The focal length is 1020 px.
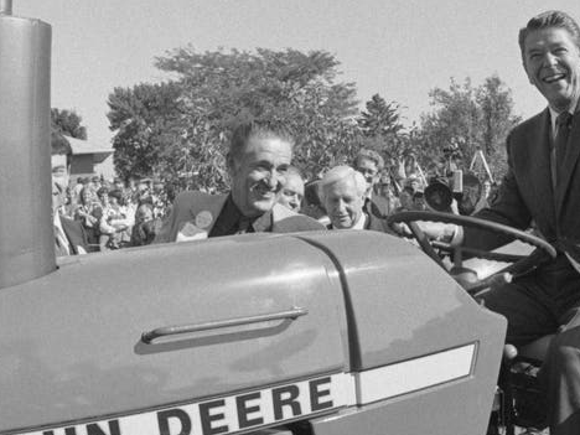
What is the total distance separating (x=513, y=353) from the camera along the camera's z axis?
2.78 metres

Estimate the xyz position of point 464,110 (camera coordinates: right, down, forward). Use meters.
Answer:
(9.22, -5.60, 53.91)

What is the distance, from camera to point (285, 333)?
2.25 metres

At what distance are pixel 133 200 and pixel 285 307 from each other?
64.7 feet

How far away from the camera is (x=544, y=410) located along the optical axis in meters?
2.91

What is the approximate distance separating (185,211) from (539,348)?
5.31 feet

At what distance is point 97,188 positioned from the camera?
73.0ft

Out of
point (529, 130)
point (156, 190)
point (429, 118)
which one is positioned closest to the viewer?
point (529, 130)

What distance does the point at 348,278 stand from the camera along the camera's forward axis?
7.61 ft

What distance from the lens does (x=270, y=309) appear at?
2247 millimetres

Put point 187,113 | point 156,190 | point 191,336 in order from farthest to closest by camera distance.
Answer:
point 187,113
point 156,190
point 191,336

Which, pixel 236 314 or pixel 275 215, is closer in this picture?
pixel 236 314

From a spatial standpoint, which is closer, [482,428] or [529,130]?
[482,428]

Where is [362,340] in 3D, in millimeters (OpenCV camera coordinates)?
(166, 280, 2302)

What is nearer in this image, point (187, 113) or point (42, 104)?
point (42, 104)

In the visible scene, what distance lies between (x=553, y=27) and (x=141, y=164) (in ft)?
227

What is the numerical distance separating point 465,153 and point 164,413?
33987 mm

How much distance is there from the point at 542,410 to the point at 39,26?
1748mm

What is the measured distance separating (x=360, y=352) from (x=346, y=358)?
0.11 ft

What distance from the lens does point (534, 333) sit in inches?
124

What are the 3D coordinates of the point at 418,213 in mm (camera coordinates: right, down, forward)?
(354, -9, 2794)

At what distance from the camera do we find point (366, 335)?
2308 mm

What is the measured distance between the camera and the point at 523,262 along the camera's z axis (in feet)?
10.6
